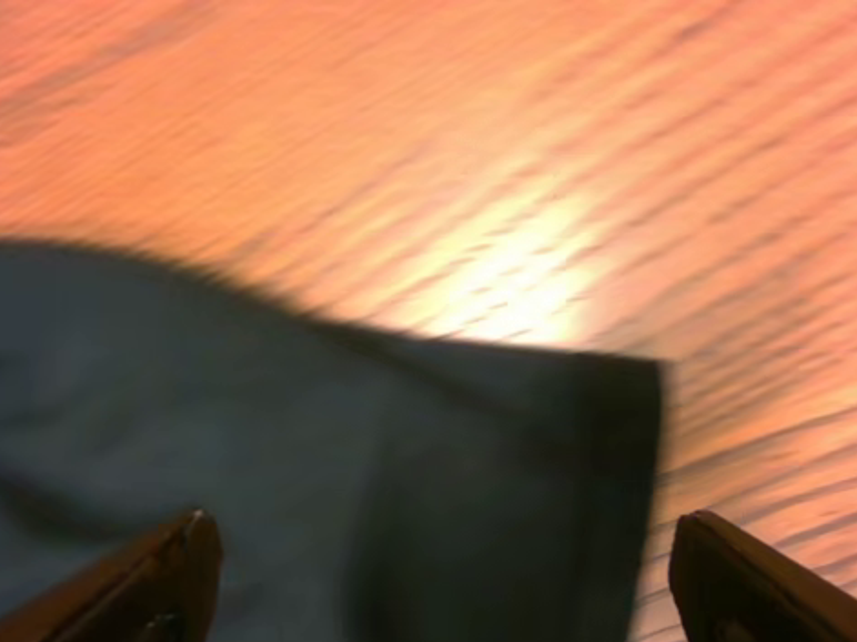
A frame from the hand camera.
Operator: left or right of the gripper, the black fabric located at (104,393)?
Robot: To line up with the black fabric located at (104,393), the gripper must shift left.
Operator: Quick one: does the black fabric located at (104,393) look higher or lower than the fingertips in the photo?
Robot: In the photo, the black fabric located at (104,393) appears higher than the fingertips.
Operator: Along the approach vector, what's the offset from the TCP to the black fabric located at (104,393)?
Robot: Looking down the gripper's axis, the fingertips are behind the black fabric located at (104,393) by 10.3 centimetres.
